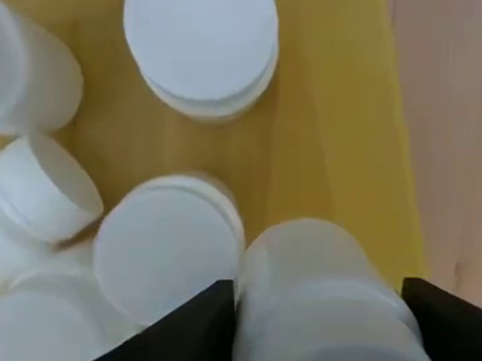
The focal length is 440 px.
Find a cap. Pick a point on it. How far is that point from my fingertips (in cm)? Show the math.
Where the fingertips would meet: at (324, 300), depth ≈ 11.0 cm
Cap: at (42, 189), depth ≈ 13.6 cm
Ahead = object depth − fingertip depth = 13.6 − 11.0 = 2.6 cm
Right of the fingertips ≈ -8.5 cm
Down from the fingertips ≈ -3.0 cm
Straight-line distance = √(ahead² + right² + down²) = √(2.6² + (-8.5)² + (-3.0)²) = 9.4 cm
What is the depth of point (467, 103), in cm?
18.9
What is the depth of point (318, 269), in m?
0.093
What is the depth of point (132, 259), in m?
0.111
